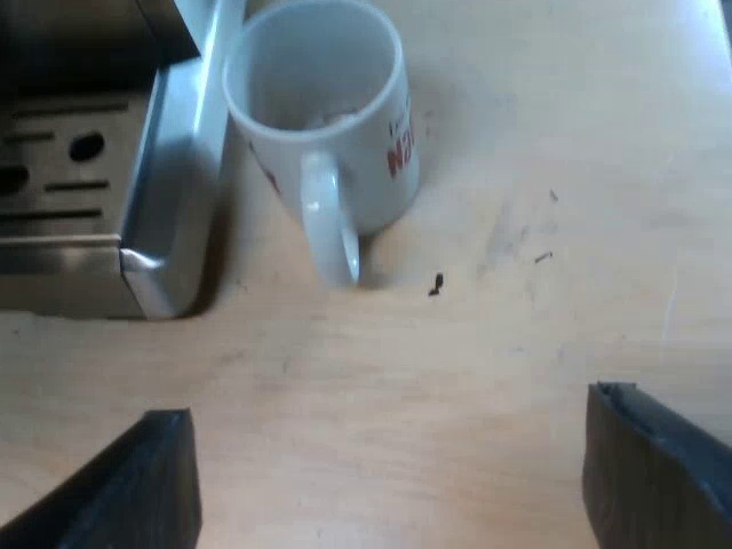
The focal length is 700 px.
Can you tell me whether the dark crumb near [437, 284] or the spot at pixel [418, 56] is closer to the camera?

The dark crumb near [437, 284]

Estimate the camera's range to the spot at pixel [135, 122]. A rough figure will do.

About 36 centimeters

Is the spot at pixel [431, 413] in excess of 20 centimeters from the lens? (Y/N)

Y

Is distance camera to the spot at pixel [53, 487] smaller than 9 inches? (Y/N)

N

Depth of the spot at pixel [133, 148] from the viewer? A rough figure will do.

About 35 centimeters

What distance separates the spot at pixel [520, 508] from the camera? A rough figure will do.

About 31 centimeters

